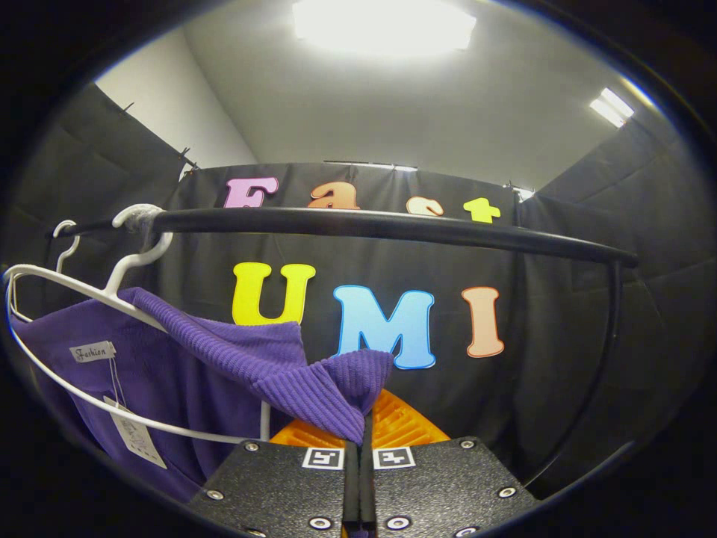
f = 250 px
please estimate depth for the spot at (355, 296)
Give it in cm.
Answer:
Roughly 85.5 centimetres.
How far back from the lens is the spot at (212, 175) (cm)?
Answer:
About 109.5 centimetres from the camera.
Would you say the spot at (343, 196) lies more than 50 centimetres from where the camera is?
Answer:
yes
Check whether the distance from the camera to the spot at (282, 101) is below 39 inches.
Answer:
no
